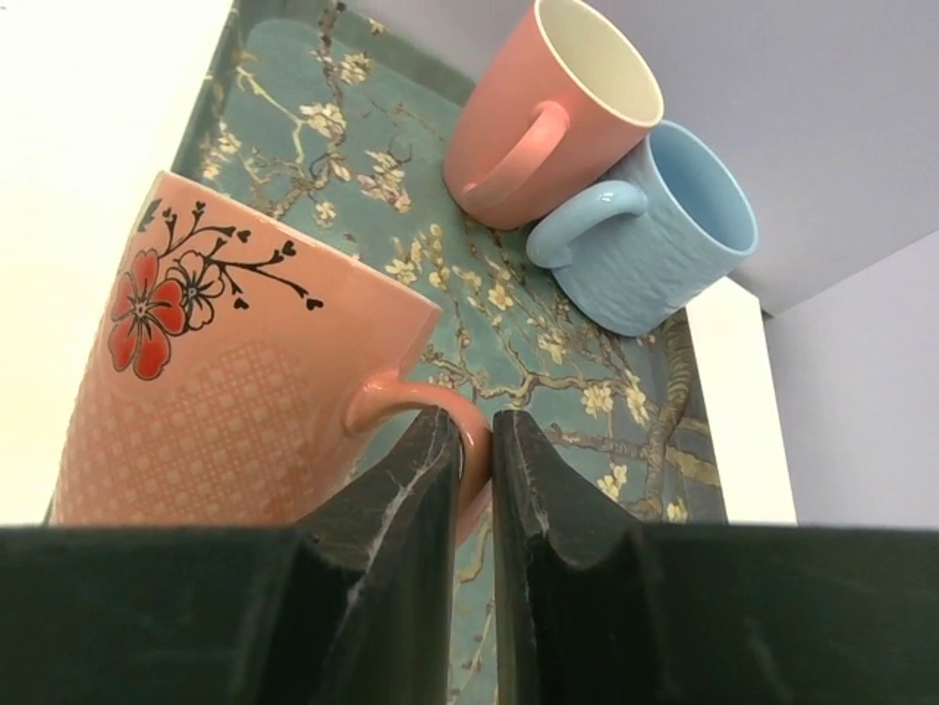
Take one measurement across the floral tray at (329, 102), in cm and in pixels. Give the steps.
True size ~ 33.8 cm
Opposite edges: (222, 39), (714, 462)
Apparent size = sqrt((714 - 222)**2 + (462 - 39)**2) = 649 px
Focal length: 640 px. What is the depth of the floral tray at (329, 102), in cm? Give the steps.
Distance = focal length * true size / apparent size = 640 * 33.8 / 649 = 33.3 cm
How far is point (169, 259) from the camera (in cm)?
12.2
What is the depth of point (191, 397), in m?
0.124
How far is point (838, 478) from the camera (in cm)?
45.1
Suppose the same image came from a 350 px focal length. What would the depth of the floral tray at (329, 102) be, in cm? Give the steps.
Distance = focal length * true size / apparent size = 350 * 33.8 / 649 = 18.2 cm
